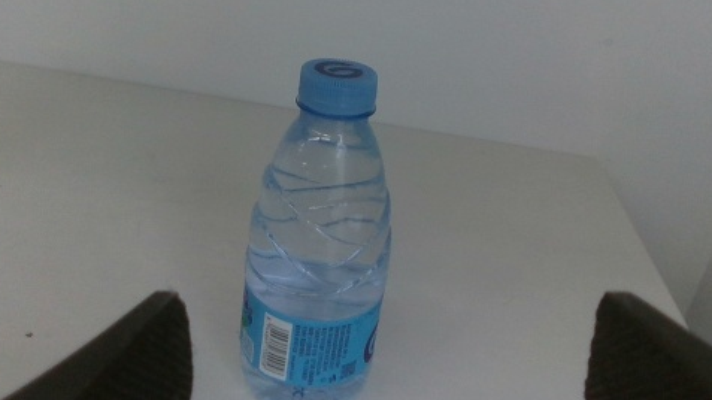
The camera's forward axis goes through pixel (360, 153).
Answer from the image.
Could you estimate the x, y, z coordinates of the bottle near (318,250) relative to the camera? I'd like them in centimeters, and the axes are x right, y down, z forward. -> [-1.7, 3.9, 27.5]
